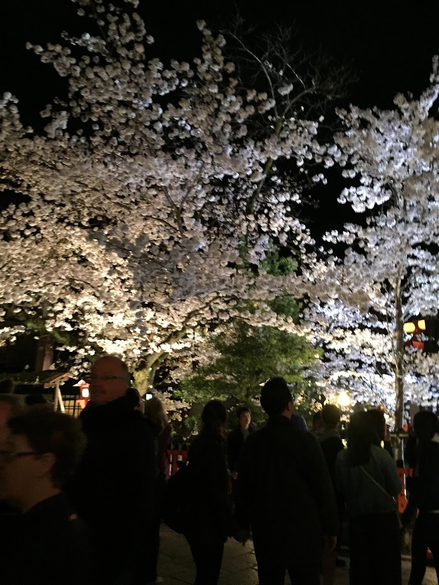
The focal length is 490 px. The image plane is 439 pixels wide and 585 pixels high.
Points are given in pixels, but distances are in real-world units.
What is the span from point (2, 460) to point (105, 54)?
1276 cm

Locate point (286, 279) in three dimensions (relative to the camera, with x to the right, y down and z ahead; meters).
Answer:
(1.66, -0.31, 12.13)

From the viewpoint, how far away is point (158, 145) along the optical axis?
1242 cm

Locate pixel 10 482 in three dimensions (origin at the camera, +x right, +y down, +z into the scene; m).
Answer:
(-0.61, 0.56, 1.43)

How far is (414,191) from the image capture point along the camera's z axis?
33.6 feet

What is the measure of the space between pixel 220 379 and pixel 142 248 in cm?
394

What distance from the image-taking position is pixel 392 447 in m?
8.33

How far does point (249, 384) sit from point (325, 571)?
348 inches

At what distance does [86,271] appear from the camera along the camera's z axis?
12.4 metres

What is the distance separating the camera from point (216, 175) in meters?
12.8

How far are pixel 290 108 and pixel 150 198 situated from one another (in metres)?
4.83

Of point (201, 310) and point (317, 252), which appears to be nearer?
point (201, 310)

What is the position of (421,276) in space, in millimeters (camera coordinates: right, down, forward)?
(4344, -355, 10500)

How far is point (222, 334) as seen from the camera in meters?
13.2

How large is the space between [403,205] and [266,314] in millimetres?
4041

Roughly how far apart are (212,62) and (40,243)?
21.5ft

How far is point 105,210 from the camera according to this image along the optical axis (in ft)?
43.7

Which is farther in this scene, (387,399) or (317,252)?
(317,252)

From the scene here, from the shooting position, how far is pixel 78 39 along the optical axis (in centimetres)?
1223

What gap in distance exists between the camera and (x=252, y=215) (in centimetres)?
1368
